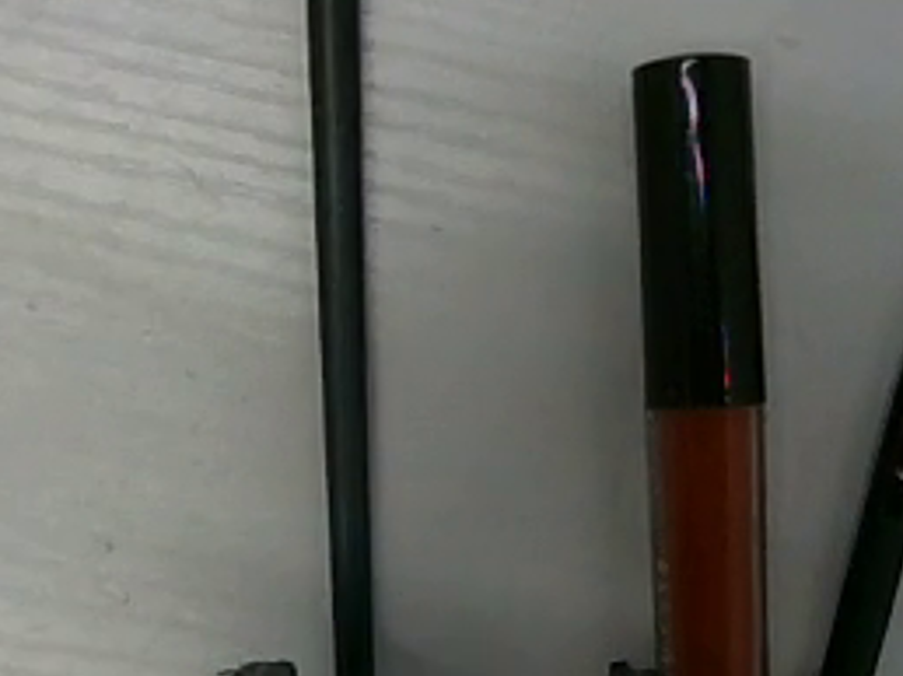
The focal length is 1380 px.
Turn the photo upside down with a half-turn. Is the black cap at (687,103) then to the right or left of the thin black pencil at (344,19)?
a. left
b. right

a

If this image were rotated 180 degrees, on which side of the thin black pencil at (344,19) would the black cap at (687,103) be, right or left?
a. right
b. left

b

